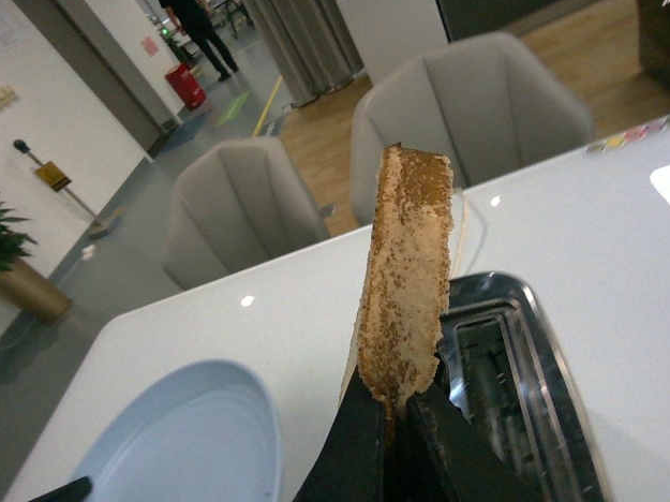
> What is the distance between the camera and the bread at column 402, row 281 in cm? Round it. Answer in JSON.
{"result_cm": 9}
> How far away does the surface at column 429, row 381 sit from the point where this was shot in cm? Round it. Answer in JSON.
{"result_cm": 8}
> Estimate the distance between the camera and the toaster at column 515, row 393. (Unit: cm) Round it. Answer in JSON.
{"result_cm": 30}
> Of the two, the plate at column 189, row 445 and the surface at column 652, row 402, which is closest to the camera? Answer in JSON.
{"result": "plate at column 189, row 445"}
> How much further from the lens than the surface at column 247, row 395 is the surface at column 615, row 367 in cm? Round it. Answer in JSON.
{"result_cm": 15}
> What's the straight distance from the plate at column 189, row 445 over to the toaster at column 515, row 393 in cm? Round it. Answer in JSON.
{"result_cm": 24}
